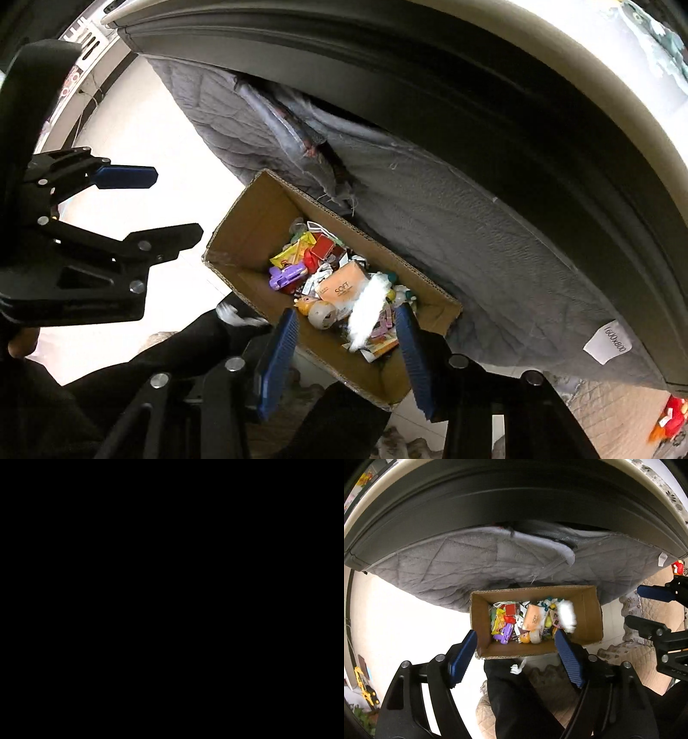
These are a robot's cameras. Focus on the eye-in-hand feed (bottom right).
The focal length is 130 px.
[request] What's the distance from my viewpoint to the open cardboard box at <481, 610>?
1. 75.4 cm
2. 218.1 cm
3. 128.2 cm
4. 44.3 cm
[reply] 4
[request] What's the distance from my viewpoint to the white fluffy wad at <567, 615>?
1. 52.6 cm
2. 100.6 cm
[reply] 1
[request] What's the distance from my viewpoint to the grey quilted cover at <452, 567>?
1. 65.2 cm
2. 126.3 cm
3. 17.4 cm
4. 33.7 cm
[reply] 3
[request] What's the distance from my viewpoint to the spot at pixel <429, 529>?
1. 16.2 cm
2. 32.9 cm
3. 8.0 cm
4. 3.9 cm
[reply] 3
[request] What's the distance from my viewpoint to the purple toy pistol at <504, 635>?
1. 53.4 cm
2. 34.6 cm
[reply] 1
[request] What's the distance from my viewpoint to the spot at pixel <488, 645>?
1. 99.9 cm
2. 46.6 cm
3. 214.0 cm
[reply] 2
